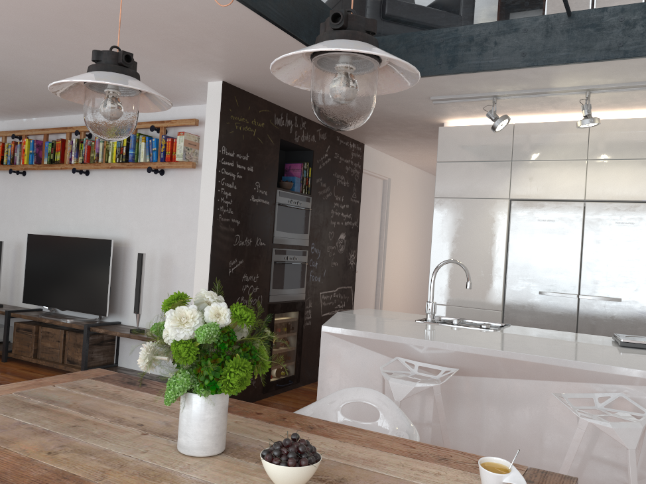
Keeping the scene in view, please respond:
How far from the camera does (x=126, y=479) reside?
138cm

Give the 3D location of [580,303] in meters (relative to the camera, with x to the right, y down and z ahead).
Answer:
(1.97, 0.47, 4.50)

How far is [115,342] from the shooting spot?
18.2 ft

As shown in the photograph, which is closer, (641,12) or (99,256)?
(641,12)

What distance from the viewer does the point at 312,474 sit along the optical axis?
1364 millimetres

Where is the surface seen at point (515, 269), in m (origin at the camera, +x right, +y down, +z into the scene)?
(1.56, 0.22, 4.75)

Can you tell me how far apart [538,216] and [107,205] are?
3.93 meters

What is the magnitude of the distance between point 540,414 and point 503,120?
83.1 inches

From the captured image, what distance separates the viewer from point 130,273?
18.0 feet

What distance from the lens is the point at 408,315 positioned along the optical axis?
396cm

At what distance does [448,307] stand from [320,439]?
339cm

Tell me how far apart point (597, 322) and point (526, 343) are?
1685mm

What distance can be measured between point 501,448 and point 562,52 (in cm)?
228

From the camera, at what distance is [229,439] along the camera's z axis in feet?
5.63

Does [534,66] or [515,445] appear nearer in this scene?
[515,445]

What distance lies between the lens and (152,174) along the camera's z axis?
541cm

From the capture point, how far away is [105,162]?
5475mm

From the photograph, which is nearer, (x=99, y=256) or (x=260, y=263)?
(x=260, y=263)

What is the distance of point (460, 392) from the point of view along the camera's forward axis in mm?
3084

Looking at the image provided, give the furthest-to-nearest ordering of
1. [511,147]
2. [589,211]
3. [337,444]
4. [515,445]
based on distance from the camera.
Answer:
[511,147] → [589,211] → [515,445] → [337,444]

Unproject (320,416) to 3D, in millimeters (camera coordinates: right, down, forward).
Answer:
(-13, 754, 2545)

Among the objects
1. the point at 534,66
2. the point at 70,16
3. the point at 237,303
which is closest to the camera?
the point at 237,303

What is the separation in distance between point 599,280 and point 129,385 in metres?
3.58
